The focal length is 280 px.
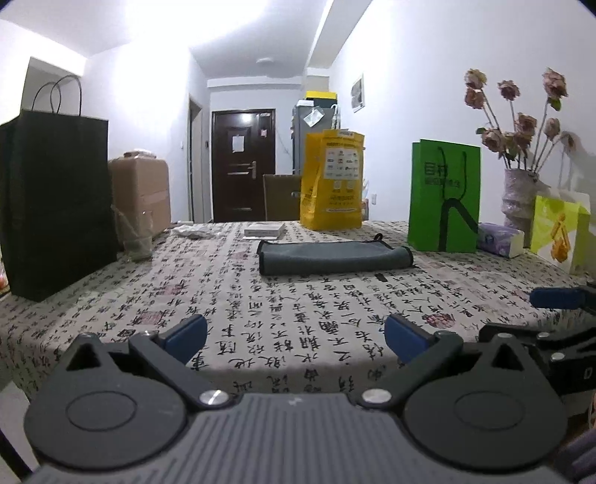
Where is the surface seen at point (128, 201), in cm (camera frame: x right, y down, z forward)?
(-40.5, -11.2, 57.7)

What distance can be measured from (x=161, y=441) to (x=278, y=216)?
1.56m

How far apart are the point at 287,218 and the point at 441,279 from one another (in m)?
1.20

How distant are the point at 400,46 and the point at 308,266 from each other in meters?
1.84

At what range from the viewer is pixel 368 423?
0.05 metres

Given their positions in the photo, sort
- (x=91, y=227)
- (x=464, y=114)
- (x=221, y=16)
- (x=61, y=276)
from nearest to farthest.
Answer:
(x=61, y=276)
(x=91, y=227)
(x=464, y=114)
(x=221, y=16)

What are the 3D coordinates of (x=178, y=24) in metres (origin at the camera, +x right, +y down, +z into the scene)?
(-1.360, -2.580, 2.198)

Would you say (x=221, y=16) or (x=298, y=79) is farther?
(x=298, y=79)

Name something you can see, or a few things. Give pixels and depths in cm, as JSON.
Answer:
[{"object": "desk", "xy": [112, 298], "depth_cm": 36.8}, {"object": "towel", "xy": [335, 257], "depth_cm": 50.5}, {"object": "yellow bag", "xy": [332, 178], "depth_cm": 80.8}]

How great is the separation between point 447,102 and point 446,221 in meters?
0.93

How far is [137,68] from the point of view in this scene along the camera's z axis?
7.885 feet

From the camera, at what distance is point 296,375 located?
247mm

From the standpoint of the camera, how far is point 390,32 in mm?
1529

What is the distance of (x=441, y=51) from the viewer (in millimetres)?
1035

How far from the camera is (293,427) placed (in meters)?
0.05

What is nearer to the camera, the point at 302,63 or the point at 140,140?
the point at 140,140

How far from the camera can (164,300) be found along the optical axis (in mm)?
374

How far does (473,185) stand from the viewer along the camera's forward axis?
578 millimetres
